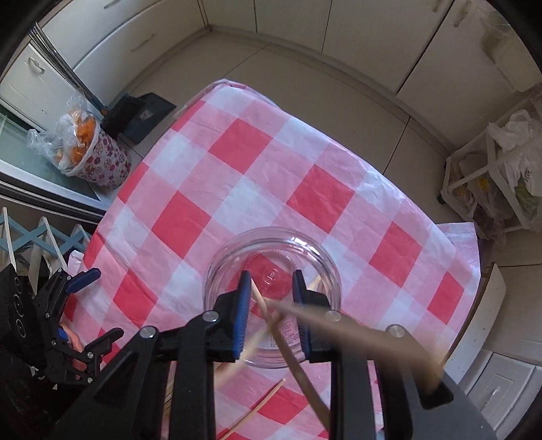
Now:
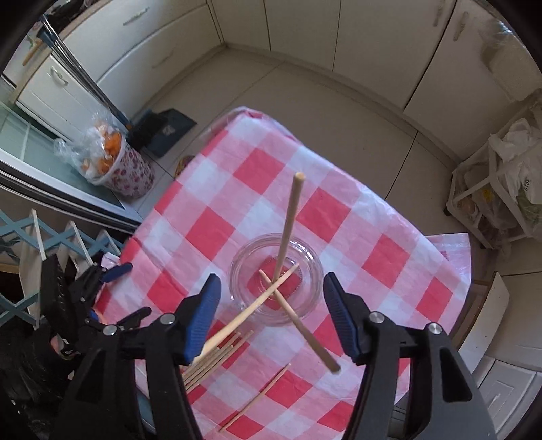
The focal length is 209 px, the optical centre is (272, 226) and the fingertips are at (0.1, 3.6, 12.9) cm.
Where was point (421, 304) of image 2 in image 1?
[433, 303]
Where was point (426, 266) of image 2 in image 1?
[439, 260]
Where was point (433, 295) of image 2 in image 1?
[446, 293]
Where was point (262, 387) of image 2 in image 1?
[253, 405]
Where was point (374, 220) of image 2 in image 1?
[383, 206]
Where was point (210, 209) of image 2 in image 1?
[180, 194]
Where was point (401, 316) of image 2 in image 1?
[412, 318]
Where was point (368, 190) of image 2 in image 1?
[373, 169]
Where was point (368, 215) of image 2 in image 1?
[375, 199]
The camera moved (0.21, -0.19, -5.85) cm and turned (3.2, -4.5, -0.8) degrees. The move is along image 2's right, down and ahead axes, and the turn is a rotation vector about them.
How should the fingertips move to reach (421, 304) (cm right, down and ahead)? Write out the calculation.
In image 1: (433, 303)
Lens distortion: too large to triangulate
Estimated depth ≈ 22.8 cm
Right of the camera ≈ 21.4 cm
Down from the camera ≈ 11.2 cm
From the fingertips = (right, down, depth) - fingertips = (21.4, 11.2, 22.8) - (0.1, 3.6, 12.9) = (21.3, 7.6, 9.9) cm
Between the fingers? no
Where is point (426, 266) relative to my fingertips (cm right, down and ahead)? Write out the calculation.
In image 1: (439, 260)
Lens distortion: too large to triangulate
Estimated depth ≈ 23.8 cm
Right of the camera ≈ 22.3 cm
Down from the camera ≈ 5.8 cm
From the fingertips = (right, down, depth) - fingertips = (22.3, 5.8, 23.8) - (0.1, 3.6, 12.9) = (22.2, 2.2, 10.9) cm
Between the fingers? no
